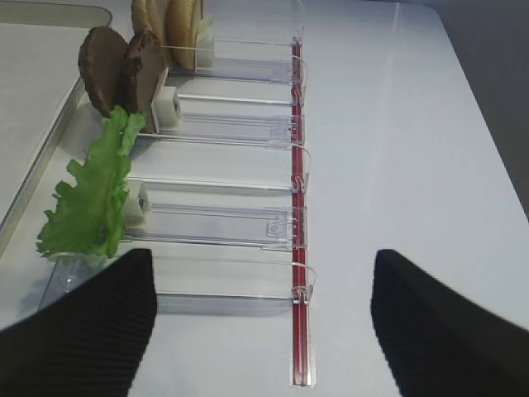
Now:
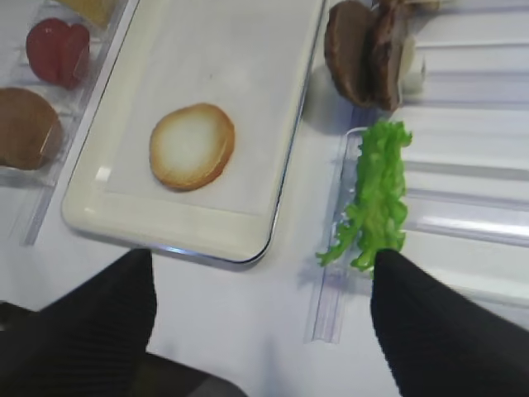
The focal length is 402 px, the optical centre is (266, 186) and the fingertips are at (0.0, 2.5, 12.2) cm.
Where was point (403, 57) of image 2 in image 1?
[157, 86]
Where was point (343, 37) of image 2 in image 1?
[98, 52]
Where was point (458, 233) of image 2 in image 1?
[191, 240]
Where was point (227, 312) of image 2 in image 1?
out of view
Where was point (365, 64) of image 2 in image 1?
[122, 87]
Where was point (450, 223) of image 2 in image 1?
[186, 232]
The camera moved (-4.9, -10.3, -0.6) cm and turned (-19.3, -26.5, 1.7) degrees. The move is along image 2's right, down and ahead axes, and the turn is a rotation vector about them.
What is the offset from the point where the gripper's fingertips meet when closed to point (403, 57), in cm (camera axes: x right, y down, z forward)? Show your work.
Match in image 1: (157, 86)
Lens distortion: small
Corrected for the turn = (157, 86) rotated by (19.3, 26.5, -1.7) degrees = (341, -75)
Shift in y = -75 − 57 = -132 px
Pixels from centre = -75 − 186 = -261 px
Depth = (focal length × move down − pixels from centre × move ahead) ÷ shift = (402 × (-10.3) − (-261) × (-0.6)) ÷ (-132) = (-4140.6 − 156.6) ÷ (-132) = -4297.2 ÷ (-132) = 32.6 cm
Right of the camera ≈ 11.0 cm
Down from the camera ≈ -10.3 cm
Offset = (right, down, depth) − fingertips = (11.0, -10.3, 32.6) − (0.0, 2.5, 12.2) = (11.0, -12.8, 20.4) cm
Between the fingers? no
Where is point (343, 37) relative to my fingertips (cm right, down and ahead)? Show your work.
Match in image 1: (98, 52)
Lens distortion: small
Corrected for the turn = (98, 52) rotated by (19.3, 26.5, -1.7) degrees = (276, -102)
Shift in y = -102 − 37 = -139 px
Pixels from centre = -102 − 186 = -288 px
Depth = (focal length × move down − pixels from centre × move ahead) ÷ shift = (402 × (-10.3) − (-288) × (-0.6)) ÷ (-139) = (-4140.6 − 172.8) ÷ (-139) = -4313.4 ÷ (-139) = 31.0 cm
Right of the camera ≈ 5.9 cm
Down from the camera ≈ -11.3 cm
Offset = (right, down, depth) − fingertips = (5.9, -11.3, 31.0) − (0.0, 2.5, 12.2) = (5.9, -13.8, 18.8) cm
Between the fingers? no
